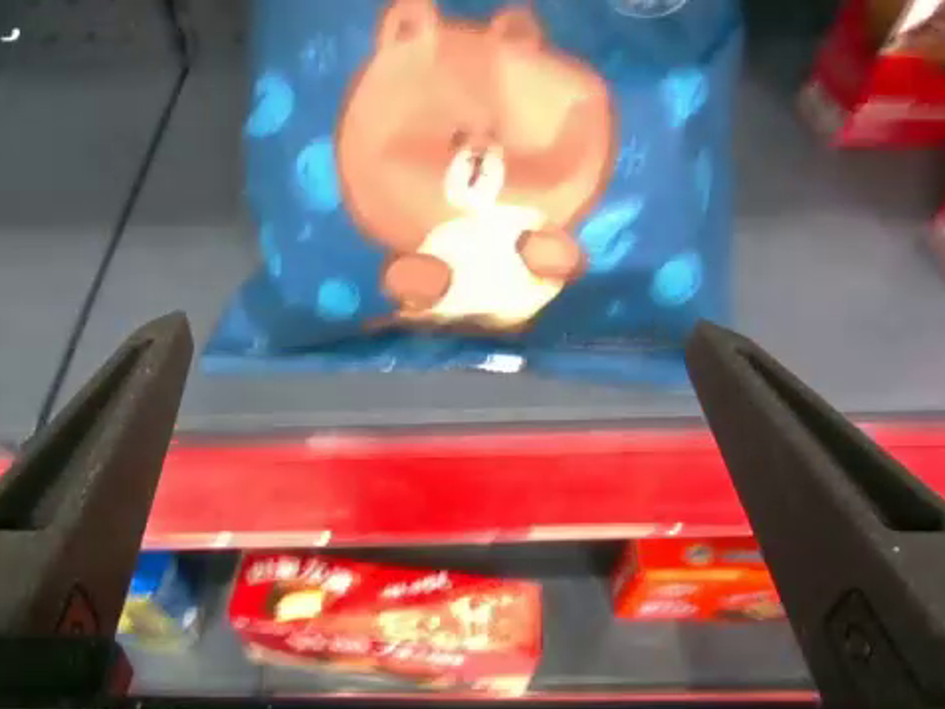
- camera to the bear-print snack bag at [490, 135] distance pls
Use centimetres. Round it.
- Depth: 17 cm.
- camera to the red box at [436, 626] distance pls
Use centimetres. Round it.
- Depth: 45 cm.
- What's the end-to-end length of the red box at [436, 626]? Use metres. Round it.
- Approximately 0.22 m.
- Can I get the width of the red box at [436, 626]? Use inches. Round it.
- roughly 3 in
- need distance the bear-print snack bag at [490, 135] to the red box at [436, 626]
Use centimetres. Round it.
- About 37 cm.
